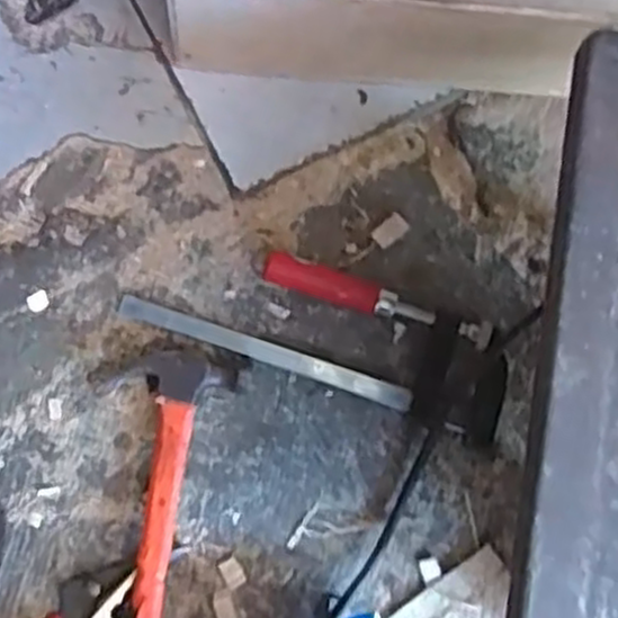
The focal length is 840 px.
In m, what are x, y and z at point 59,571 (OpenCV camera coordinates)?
(-0.158, 0.163, 0.537)

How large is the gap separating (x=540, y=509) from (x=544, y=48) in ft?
1.039

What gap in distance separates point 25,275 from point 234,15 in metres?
0.226

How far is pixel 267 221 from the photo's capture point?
1.918 ft

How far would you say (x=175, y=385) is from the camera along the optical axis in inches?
21.34

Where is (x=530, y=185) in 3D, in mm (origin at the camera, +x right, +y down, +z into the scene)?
(156, -90, 610)

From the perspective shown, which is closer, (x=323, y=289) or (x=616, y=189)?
(x=616, y=189)

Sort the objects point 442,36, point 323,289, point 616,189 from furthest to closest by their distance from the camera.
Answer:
point 323,289
point 442,36
point 616,189

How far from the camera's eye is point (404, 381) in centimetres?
57.8

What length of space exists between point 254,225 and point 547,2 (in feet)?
0.773

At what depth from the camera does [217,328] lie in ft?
1.860

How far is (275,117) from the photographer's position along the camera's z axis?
584 millimetres

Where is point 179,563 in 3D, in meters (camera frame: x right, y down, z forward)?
(-0.084, 0.159, 0.549)

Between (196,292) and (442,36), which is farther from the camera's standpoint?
(196,292)

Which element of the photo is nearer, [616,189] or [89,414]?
[616,189]

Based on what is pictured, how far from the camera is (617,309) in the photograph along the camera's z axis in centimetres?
34.6

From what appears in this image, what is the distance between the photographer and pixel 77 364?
1.832 ft

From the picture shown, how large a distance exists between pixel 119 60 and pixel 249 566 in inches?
13.88

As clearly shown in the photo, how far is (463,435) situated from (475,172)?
18.5 centimetres

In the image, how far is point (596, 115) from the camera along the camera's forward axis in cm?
35.8

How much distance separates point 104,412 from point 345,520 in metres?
0.169

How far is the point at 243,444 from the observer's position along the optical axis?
1.841 feet

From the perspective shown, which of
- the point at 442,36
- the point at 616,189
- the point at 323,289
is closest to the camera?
the point at 616,189
